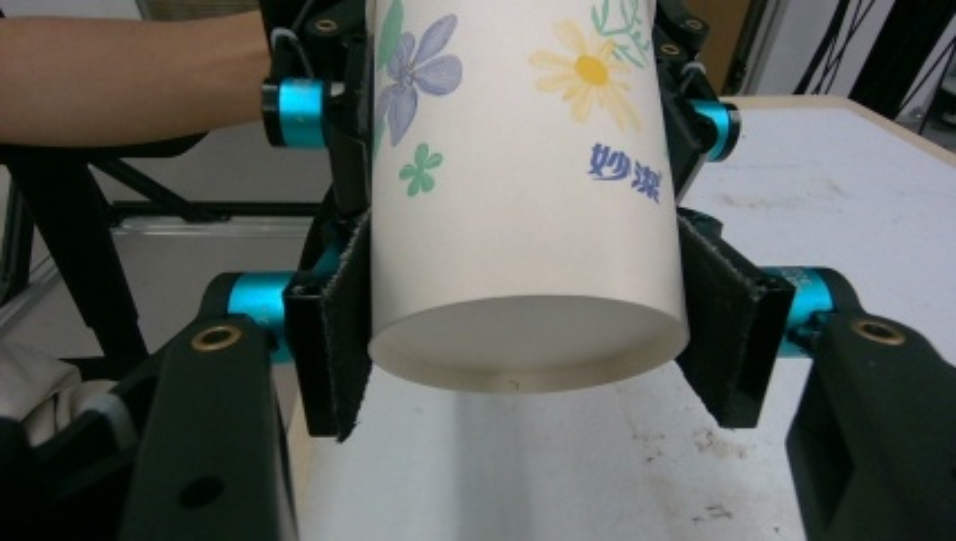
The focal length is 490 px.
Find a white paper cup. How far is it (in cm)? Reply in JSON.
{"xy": [528, 287], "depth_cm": 7.0}
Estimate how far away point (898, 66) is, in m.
1.145
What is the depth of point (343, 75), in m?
0.125
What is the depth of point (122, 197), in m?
1.485
